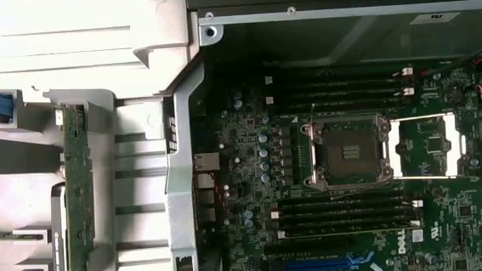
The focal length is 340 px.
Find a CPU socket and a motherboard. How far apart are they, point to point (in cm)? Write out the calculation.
CPU socket: pixel (349, 145), depth ≈ 35.1 cm
Motherboard: pixel (337, 185), depth ≈ 35.1 cm
Offset in the image plane ≈ 4.4 cm
Depth offset = 35.1 - 35.1 = 0.0 cm
Distance = sqrt(offset in the image plane^2 + depth offset^2) = sqrt(4.4^2 + 0.0^2) = 4.4 cm
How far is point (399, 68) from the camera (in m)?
0.35
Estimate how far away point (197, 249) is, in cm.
21.0
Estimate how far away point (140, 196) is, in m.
0.37
